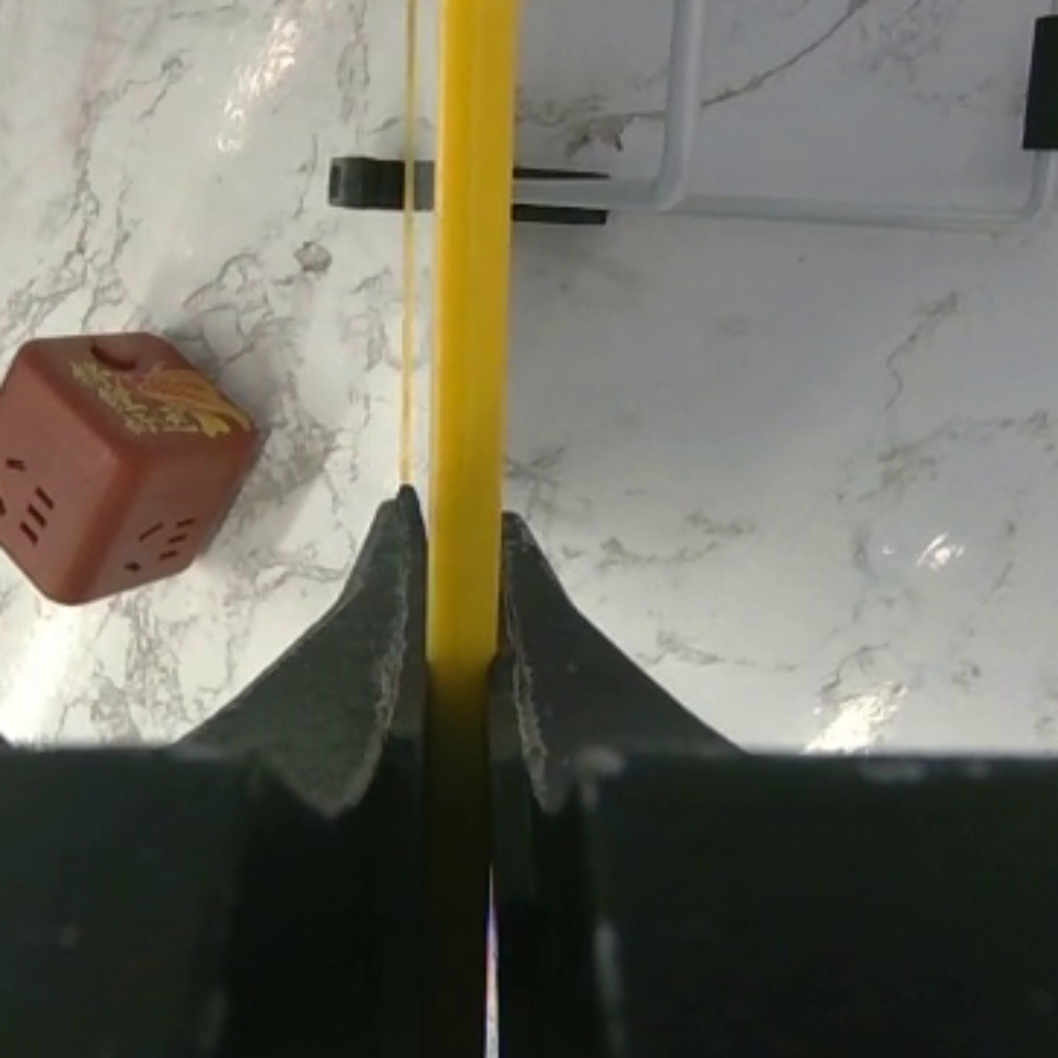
The red-brown cube less wide than 4 cm? Reply YES or NO.
Answer:
NO
